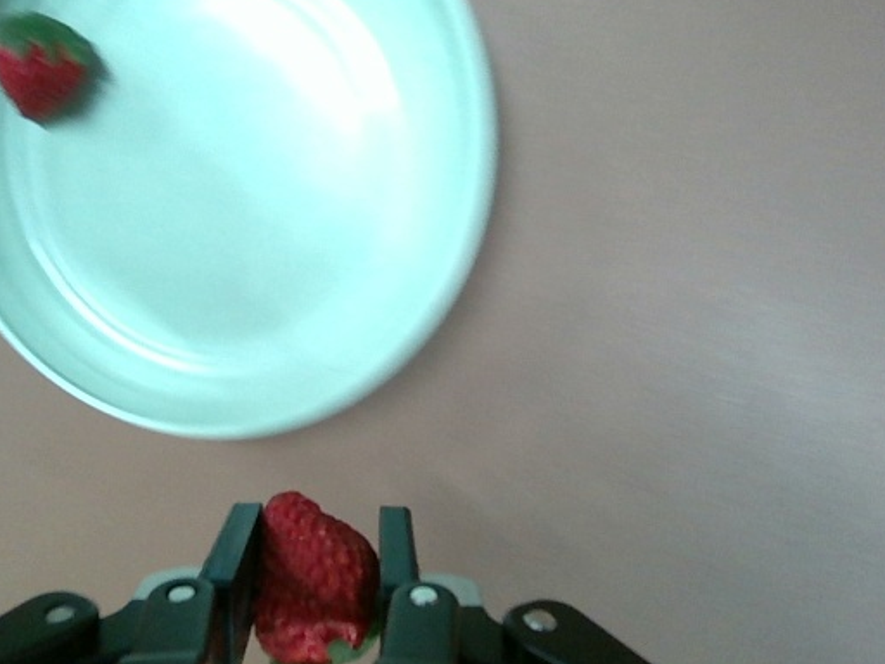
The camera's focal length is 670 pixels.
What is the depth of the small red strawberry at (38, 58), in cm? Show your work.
True size ≈ 3.1 cm
Endpoints: (5, 92), (69, 28)
Size in the image = sqrt((69 - 5)^2 + (92 - 28)^2) = 91 px
Distance from the camera = focal length * true size / size in the image = 670 * 3.1 / 91 = 22.8 cm
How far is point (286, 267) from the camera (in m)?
0.244
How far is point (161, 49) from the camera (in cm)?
23.9
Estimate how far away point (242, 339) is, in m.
0.249
